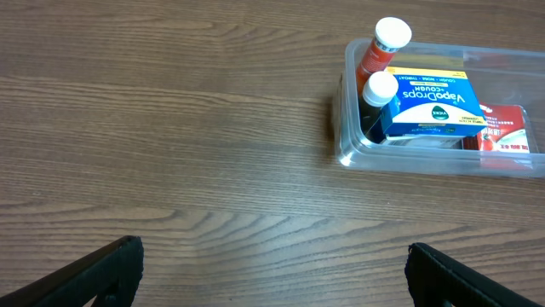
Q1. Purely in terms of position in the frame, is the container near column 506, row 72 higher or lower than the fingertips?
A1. higher

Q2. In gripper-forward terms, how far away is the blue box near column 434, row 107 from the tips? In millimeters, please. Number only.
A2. 231

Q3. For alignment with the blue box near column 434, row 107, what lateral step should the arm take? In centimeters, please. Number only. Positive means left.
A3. -18.2

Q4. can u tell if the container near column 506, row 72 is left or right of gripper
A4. right

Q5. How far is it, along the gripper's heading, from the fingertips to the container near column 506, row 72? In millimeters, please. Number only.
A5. 279

